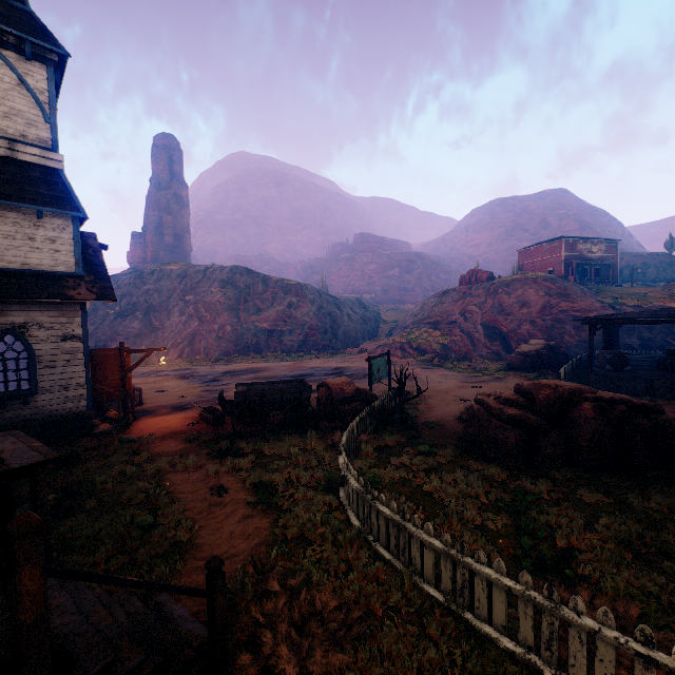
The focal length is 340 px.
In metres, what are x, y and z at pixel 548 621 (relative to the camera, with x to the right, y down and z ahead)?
(2.28, 3.06, 3.63)

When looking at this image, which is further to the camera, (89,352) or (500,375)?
(500,375)

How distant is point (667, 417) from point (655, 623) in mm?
6843

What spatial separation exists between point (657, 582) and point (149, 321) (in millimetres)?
51534

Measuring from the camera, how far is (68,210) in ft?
38.2

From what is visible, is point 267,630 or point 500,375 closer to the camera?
point 267,630

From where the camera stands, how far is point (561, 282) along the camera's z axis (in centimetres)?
3384

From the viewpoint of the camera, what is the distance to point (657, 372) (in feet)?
53.9

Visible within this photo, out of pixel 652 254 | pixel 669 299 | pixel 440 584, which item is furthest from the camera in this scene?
pixel 652 254

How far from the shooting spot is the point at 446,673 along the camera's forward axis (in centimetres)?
378

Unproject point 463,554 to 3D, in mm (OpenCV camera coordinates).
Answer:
(1621, 2787, 4340)

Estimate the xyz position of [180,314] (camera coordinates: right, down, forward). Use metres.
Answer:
(-20.96, -3.03, 45.16)

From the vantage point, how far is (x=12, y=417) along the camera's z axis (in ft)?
35.5

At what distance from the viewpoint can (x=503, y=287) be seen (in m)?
36.2

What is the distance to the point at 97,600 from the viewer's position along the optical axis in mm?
3568

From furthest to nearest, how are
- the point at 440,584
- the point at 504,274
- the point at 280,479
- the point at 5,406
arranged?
the point at 504,274 > the point at 5,406 > the point at 280,479 > the point at 440,584

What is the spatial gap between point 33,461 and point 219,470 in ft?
18.6

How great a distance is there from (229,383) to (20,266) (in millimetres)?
13344

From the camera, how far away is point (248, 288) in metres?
48.2

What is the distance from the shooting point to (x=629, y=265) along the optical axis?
60500 millimetres

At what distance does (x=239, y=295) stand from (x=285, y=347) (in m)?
11.4

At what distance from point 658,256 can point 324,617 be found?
82.0 m

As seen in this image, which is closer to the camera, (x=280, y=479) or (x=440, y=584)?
(x=440, y=584)
